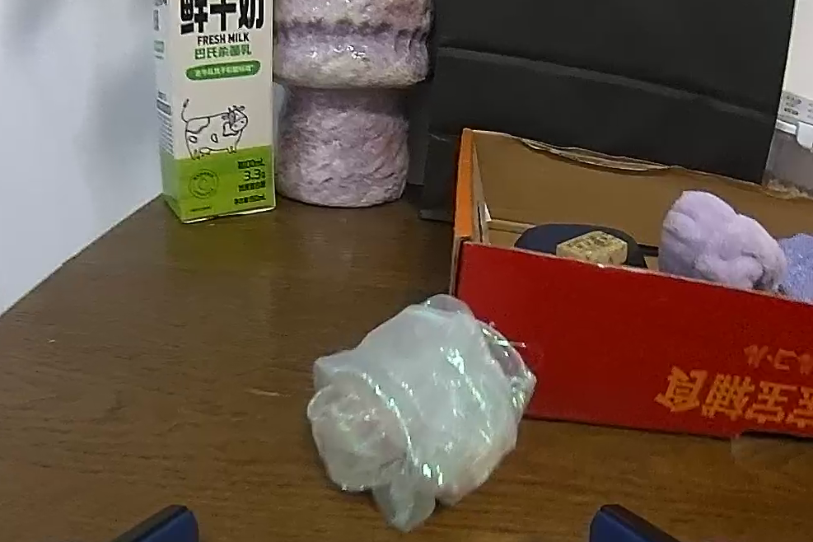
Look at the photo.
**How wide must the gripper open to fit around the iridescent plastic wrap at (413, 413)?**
69 mm.

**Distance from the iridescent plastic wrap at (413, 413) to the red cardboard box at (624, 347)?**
96 mm.

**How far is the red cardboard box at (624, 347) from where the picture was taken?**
216 mm.

